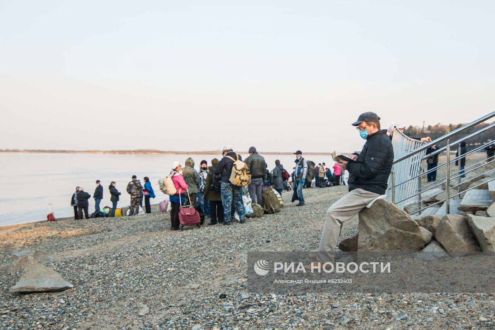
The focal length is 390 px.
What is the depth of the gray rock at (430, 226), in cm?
512.5
